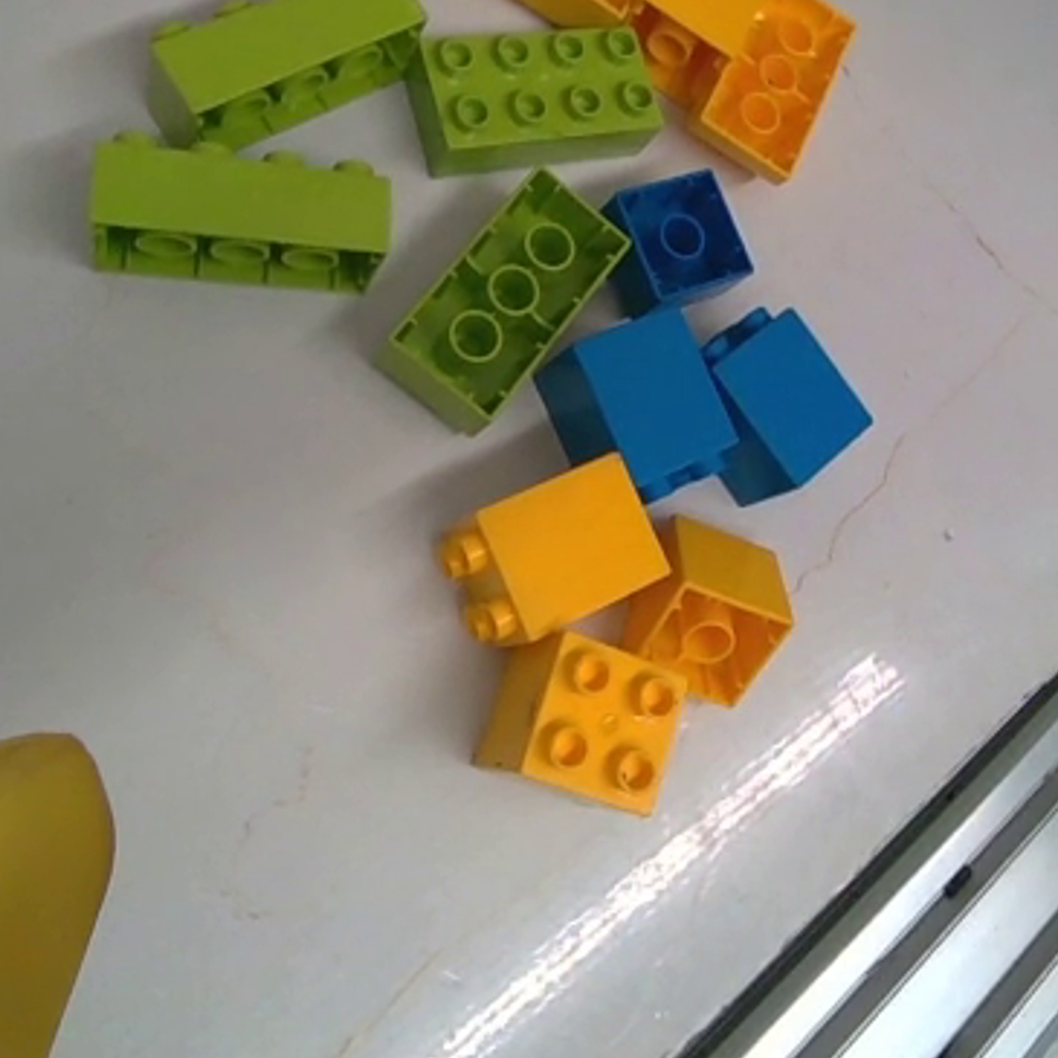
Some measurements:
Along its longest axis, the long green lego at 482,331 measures 67 mm.
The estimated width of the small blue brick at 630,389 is 41 mm.
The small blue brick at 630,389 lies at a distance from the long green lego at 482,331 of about 39 mm.
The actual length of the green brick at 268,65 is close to 68 mm.
